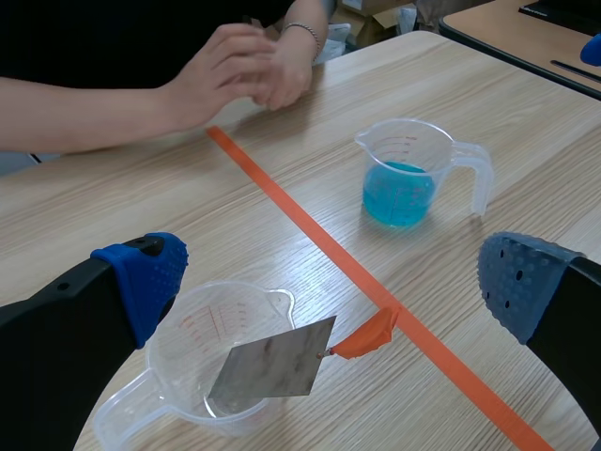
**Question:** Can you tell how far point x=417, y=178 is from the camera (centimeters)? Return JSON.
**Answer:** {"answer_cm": 34.2}

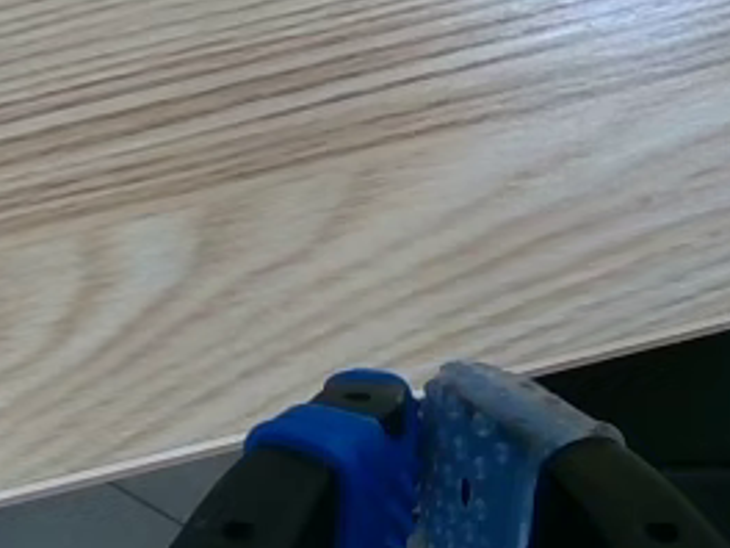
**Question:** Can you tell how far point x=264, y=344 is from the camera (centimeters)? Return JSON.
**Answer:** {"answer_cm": 15.4}

